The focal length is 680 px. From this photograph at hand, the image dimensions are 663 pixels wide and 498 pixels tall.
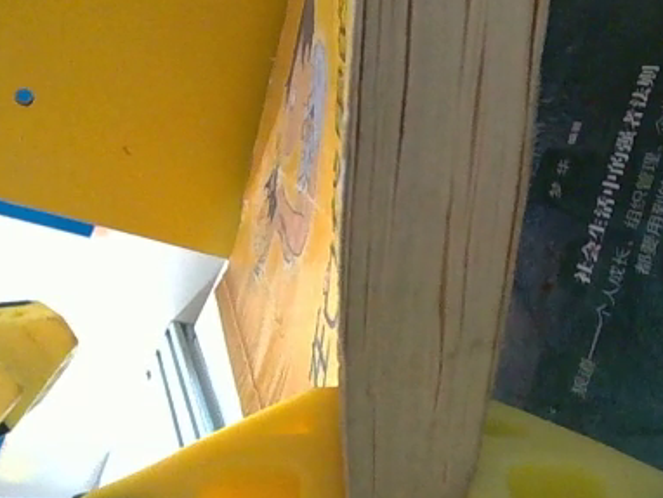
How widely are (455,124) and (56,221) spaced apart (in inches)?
29.30

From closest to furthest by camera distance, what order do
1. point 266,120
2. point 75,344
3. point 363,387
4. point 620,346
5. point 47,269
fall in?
point 363,387 < point 620,346 < point 266,120 < point 75,344 < point 47,269

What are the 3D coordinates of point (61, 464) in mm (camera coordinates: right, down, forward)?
(-325, 259, 883)

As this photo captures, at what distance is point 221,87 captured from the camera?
262 millimetres

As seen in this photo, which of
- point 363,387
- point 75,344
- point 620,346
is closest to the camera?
point 363,387

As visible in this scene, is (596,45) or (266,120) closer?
(596,45)

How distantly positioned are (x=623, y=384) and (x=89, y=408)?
0.830m

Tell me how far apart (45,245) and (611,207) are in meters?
0.706

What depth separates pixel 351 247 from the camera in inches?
2.28

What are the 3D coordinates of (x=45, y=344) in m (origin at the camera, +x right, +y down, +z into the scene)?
(-0.125, 0.041, 0.317)

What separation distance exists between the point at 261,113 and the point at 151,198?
0.174ft

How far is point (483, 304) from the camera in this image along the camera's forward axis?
0.199ft

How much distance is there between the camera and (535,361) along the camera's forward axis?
0.148m

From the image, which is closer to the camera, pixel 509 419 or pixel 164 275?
pixel 509 419

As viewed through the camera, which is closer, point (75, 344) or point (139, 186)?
point (139, 186)

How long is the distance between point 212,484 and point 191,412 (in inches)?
26.87

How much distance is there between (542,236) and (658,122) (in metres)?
0.036

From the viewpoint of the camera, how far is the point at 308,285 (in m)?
0.157

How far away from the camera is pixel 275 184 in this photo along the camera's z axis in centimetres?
20.6

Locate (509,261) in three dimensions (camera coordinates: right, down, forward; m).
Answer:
(0.016, 0.001, 0.060)

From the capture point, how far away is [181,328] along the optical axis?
2.750ft

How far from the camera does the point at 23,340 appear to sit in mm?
318

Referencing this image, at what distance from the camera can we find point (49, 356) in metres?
0.318
